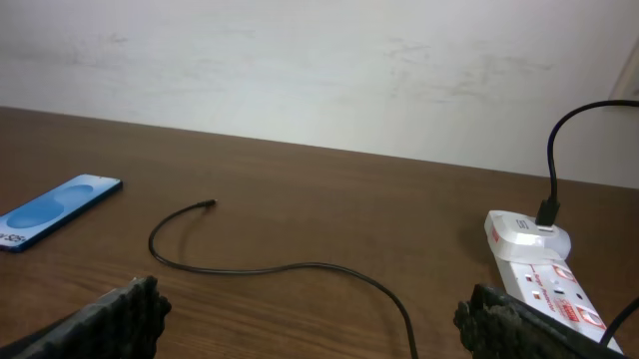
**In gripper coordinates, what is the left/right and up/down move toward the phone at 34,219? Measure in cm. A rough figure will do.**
left 34; down 13

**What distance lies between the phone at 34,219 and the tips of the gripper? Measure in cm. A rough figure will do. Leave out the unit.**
45

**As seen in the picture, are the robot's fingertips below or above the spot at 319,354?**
above

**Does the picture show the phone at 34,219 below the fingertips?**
no

